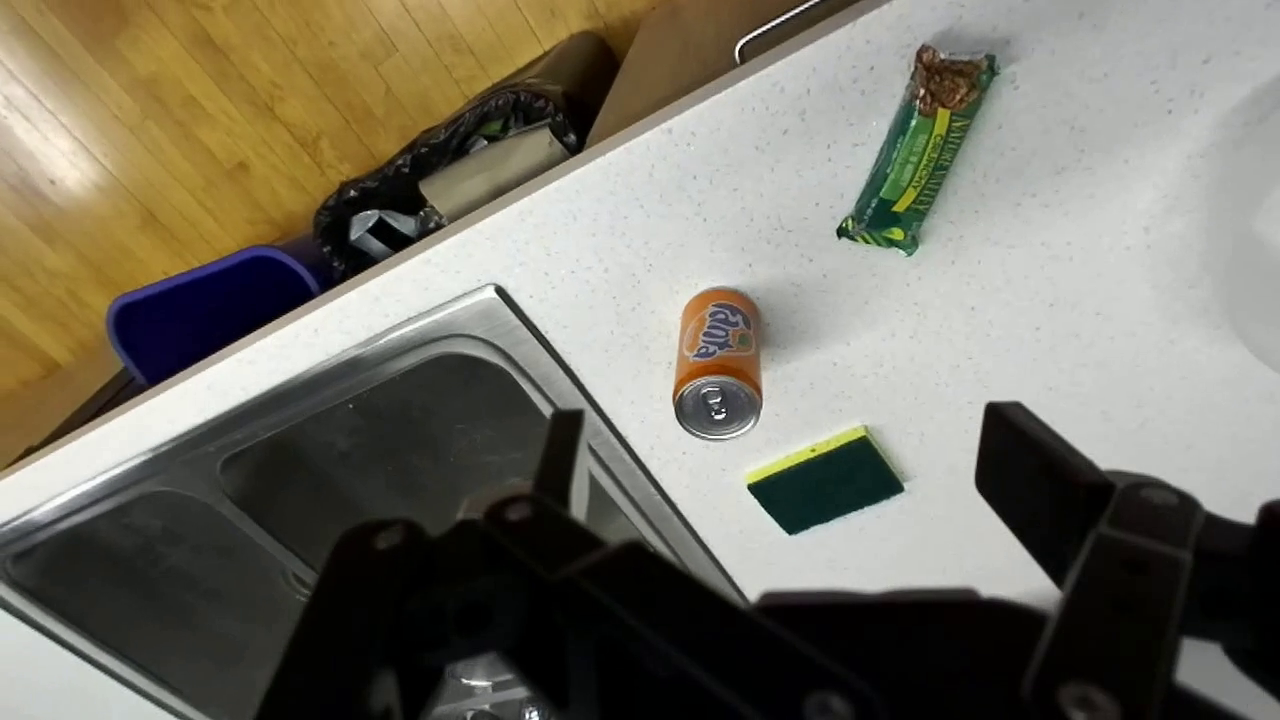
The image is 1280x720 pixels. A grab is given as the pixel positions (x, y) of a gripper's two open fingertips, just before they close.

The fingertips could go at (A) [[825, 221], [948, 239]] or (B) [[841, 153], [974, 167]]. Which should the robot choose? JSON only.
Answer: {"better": "B", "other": "off_balance"}

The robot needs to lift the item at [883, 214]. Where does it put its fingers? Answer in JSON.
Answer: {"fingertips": [[865, 138], [957, 165]]}

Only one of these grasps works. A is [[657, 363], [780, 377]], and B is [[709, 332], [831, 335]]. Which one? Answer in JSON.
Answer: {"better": "A", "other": "slips"}

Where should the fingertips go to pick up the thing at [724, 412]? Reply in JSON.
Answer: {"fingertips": [[660, 376], [775, 380]]}

